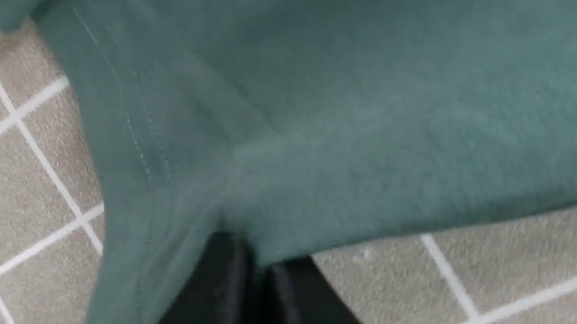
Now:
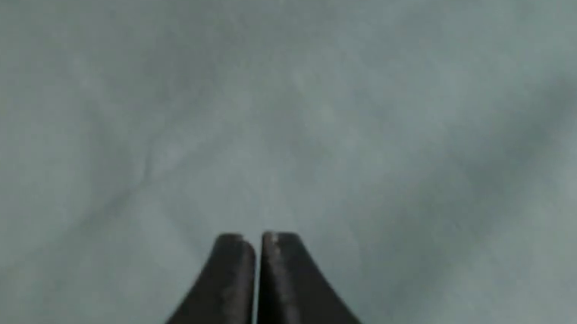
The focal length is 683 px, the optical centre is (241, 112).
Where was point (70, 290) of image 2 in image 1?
out of view
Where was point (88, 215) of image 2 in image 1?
out of view
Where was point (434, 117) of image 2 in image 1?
out of view
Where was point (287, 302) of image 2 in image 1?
on the gripper
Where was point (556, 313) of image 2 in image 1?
out of view
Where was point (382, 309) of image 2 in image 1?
out of view
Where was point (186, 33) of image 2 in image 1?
out of view
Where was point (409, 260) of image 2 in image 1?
out of view
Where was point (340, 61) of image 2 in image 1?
out of view
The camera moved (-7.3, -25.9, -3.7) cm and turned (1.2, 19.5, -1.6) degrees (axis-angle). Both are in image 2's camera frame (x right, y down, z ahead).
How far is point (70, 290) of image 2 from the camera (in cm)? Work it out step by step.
Match in image 1: out of view, so can't triangulate
Estimated depth ≈ 18.6 cm
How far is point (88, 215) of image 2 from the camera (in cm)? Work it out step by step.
Match in image 1: out of view, so can't triangulate
Estimated depth ≈ 18.1 cm
